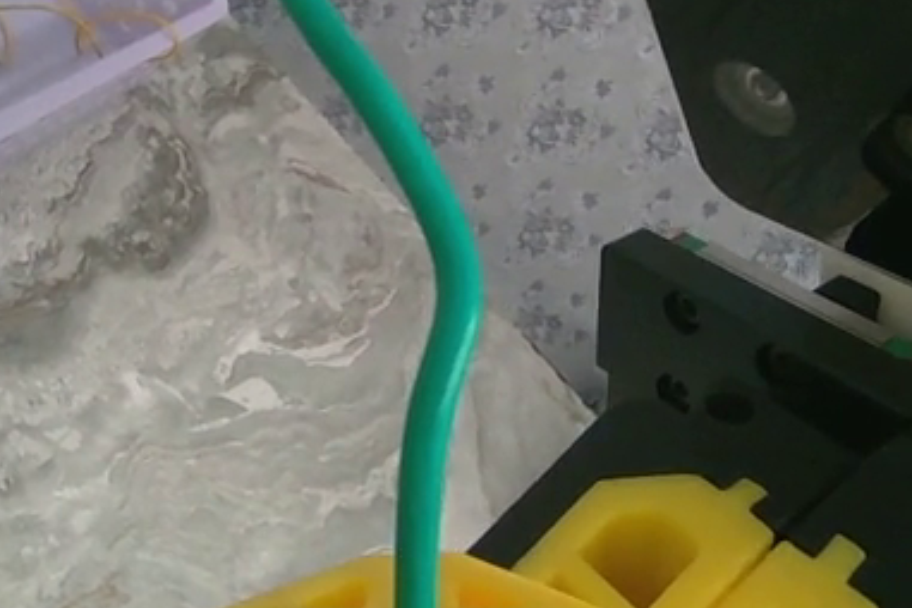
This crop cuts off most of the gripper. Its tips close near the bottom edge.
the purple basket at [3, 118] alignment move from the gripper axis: Left: 6.6 in, down: 1.8 in
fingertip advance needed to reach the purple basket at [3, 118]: 12.0 in
